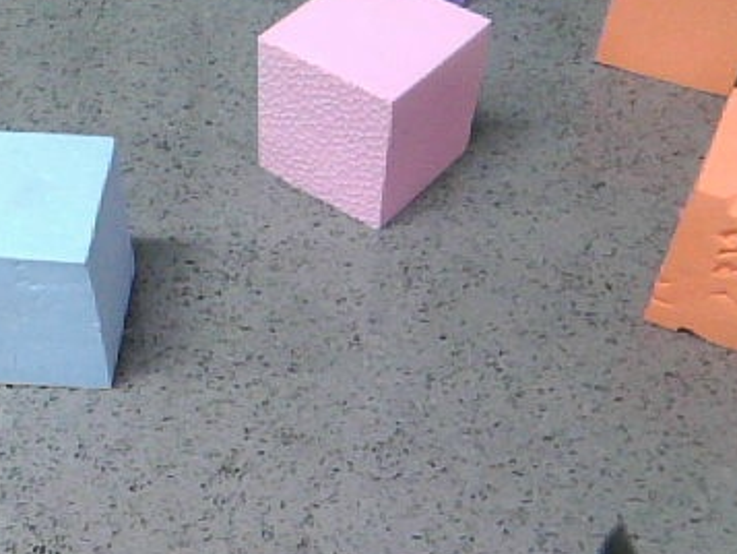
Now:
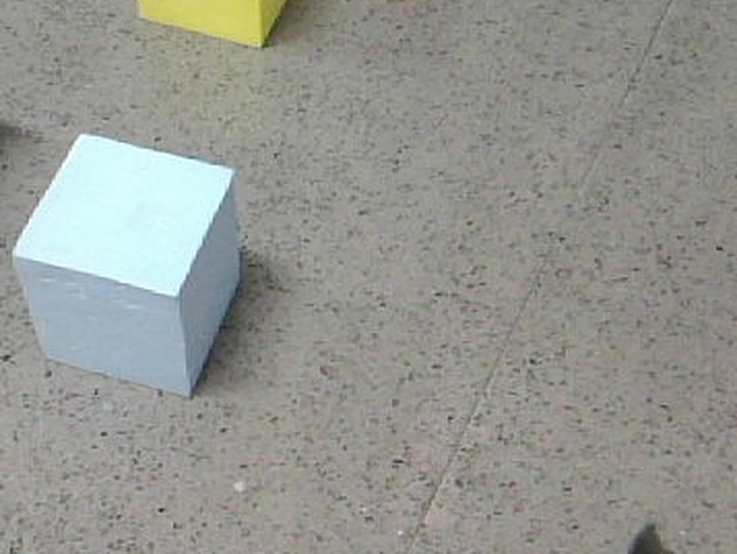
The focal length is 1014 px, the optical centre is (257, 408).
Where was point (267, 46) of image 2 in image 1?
out of view
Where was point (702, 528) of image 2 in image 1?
[246, 348]
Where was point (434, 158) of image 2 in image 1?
out of view
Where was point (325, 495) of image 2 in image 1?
out of view
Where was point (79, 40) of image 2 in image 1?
out of view
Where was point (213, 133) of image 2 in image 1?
out of view
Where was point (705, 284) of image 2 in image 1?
[202, 153]
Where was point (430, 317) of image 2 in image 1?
out of view
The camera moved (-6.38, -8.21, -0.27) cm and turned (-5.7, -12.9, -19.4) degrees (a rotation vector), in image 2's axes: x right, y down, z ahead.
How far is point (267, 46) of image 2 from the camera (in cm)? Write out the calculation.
Same point in image 1: out of view, so can't triangulate
Estimated depth ≈ 47.4 cm
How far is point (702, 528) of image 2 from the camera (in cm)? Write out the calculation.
Same point in image 1: (246, 348)
Lens distortion: small
Corrected for the turn = (246, 348) rotated by (5.7, 12.9, 19.4) degrees = (514, 284)
Parallax in y = 284 − 528 = -244 px
Pixels from centre = 284 − 408 = -124 px
Depth = (focal length × move down − pixels from centre × move ahead) / parallax = (1014 × (-8.21) − (-124) × (-0.27)) / (-244) = (-8324.94 − 33.48) / (-244) = -8358.42 / (-244) = 34.3 cm
